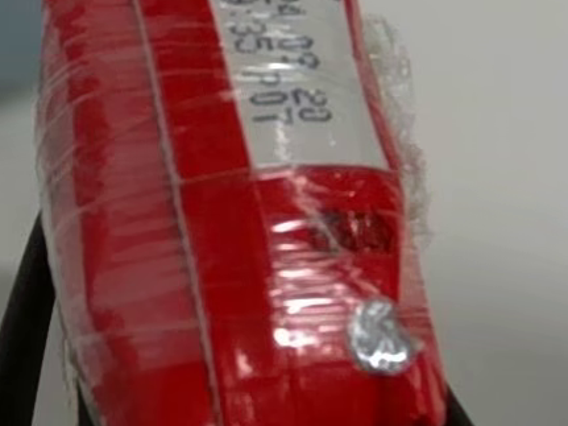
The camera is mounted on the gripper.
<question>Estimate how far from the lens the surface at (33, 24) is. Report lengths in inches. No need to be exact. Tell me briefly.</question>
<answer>I'd estimate 10 inches.</answer>
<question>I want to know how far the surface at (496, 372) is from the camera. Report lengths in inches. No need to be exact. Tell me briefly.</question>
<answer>It's about 8 inches away.</answer>
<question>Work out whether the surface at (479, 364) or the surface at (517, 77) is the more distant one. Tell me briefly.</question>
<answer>The surface at (517, 77) is farther.</answer>
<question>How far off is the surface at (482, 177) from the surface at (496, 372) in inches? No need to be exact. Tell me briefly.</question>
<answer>I get 2 inches.</answer>
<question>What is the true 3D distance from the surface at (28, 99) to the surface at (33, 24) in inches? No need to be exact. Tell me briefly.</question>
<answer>Roughly 1 inch in a straight line.</answer>
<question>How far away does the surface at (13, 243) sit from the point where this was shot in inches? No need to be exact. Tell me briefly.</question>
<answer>Roughly 9 inches.</answer>
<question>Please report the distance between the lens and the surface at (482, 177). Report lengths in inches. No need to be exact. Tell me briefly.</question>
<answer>The camera is 9 inches from the surface at (482, 177).</answer>
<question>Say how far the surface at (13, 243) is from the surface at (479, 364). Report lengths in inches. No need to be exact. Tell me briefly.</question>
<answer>roughly 5 inches</answer>
